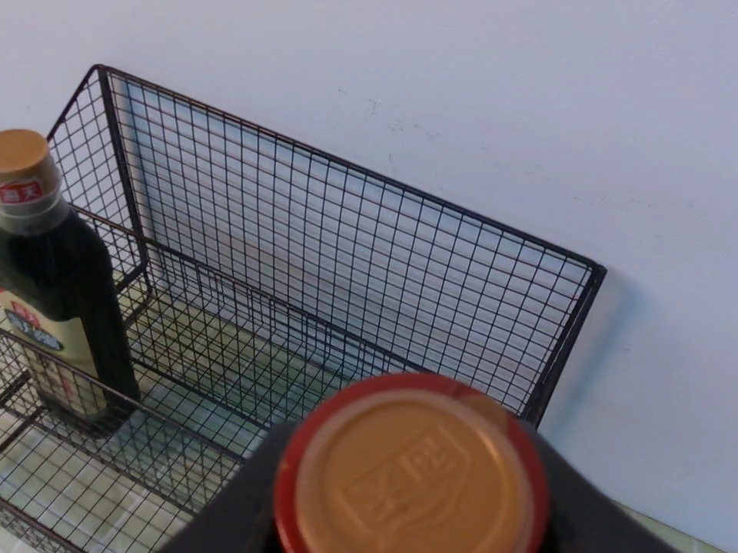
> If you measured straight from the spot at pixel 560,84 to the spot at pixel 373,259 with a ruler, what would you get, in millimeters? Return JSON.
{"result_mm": 195}
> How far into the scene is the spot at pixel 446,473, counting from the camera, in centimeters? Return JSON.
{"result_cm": 8}
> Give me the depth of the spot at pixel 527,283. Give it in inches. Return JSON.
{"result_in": 17}
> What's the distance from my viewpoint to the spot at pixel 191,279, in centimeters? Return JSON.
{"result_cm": 63}
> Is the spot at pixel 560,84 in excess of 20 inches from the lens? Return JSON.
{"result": false}
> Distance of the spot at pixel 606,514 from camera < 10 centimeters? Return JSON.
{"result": true}
